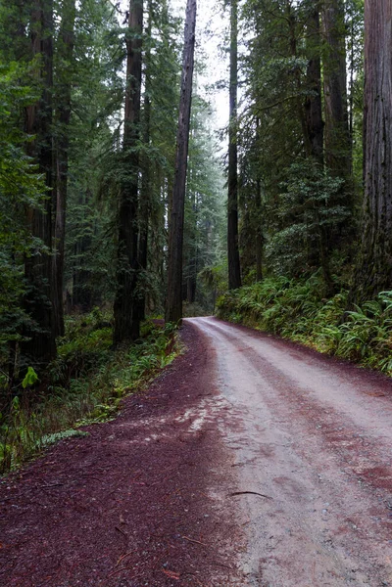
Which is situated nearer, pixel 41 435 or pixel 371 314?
pixel 41 435

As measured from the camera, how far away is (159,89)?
508 inches

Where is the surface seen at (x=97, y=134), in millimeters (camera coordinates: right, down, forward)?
(-3680, -5950, 11961)

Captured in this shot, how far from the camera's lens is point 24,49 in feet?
31.0

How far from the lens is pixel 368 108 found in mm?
6777

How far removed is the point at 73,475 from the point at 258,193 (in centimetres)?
1626

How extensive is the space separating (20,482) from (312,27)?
13774 millimetres

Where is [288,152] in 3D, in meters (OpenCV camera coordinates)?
(3.56, -5.45, 12.31)

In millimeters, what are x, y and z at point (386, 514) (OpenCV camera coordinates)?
(1099, 1274, 1846)

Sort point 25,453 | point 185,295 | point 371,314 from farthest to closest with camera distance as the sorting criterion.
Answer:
point 185,295
point 371,314
point 25,453

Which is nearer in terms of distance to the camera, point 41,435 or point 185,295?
point 41,435

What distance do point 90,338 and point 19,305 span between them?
226 inches

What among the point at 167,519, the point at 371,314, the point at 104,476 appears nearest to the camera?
the point at 167,519

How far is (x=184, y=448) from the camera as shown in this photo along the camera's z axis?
9.48 feet

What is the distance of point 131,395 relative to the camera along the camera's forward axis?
16.6 ft

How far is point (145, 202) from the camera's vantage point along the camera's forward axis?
11.7m

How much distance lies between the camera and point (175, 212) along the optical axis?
11.6m

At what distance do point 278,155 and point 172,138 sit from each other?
4.84 m

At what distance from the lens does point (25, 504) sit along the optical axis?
6.81 ft

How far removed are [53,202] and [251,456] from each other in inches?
469

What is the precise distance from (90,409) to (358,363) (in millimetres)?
4561

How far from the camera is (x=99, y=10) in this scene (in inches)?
494

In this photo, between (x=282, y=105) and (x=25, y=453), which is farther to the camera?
(x=282, y=105)
